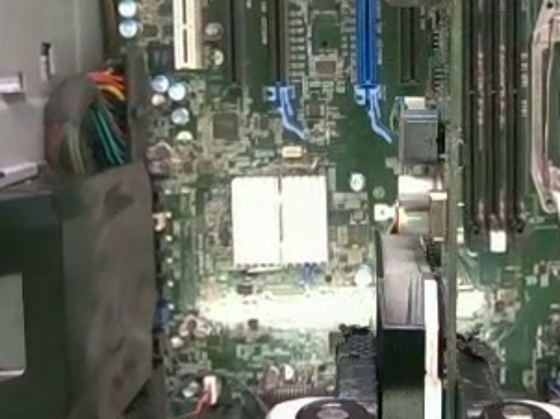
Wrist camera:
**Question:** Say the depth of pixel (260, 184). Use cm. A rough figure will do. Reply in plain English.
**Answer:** From the viewpoint of this photo, pixel (260, 184) is 35 cm away.

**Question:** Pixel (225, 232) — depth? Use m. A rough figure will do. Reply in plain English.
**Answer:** In camera coordinates, pixel (225, 232) has a depth of 0.36 m.

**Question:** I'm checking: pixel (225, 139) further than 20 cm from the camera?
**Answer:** Yes

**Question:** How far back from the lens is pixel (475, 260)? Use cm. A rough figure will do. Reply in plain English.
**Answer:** The z-distance from the camera to pixel (475, 260) is 35 cm.

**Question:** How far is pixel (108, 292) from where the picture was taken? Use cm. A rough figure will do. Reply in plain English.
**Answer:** The camera is separated from pixel (108, 292) by 28 cm.

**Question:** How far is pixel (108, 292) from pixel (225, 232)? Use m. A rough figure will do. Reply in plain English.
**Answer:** Measured point to point, pixel (108, 292) and pixel (225, 232) are 0.08 m apart.

